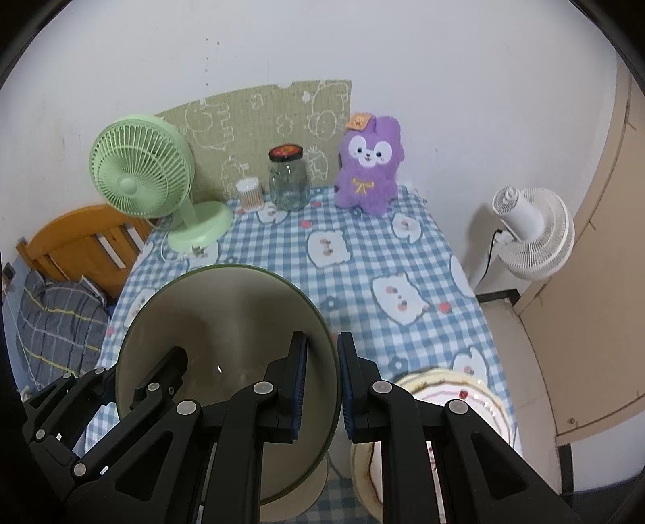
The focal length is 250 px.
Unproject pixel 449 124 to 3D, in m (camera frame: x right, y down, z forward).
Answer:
(0.320, -0.378, 0.472)

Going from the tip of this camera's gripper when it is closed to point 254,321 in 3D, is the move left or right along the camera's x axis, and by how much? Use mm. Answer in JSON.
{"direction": "left", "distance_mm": 42}

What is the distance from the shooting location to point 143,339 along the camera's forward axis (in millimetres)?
119

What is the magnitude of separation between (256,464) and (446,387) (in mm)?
268

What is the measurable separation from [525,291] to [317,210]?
126.5cm

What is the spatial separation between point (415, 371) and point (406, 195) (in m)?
0.44

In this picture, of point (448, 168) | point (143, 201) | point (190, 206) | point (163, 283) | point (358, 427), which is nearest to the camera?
point (358, 427)

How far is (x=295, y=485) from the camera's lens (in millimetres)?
73

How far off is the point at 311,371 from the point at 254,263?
0.37 m

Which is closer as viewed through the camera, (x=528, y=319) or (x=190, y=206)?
(x=190, y=206)

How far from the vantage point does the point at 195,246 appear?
484mm

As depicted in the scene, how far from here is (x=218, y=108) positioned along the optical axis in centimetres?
41.5

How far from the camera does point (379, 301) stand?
1.271ft

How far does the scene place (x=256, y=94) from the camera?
408 millimetres

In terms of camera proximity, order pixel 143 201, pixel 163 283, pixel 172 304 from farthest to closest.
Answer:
pixel 163 283 → pixel 143 201 → pixel 172 304

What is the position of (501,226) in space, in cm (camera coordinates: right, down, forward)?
(51.2, -14.2, 55.8)

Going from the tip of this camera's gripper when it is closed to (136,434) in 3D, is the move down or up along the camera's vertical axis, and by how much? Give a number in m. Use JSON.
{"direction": "down", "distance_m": 0.026}

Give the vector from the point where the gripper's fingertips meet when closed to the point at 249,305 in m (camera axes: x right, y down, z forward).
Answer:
(-0.043, -0.019, 0.014)

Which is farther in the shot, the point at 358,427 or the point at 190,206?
the point at 190,206

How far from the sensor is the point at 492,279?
1.03 m

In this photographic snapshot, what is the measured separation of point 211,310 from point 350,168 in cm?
43.5

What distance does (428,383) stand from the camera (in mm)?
260

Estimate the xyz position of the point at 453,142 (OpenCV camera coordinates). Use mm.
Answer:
(345, -349, 510)

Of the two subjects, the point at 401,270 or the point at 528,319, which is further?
the point at 528,319

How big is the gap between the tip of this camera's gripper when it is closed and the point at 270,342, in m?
0.04

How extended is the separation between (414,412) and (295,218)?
0.51m

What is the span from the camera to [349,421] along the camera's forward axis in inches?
2.77
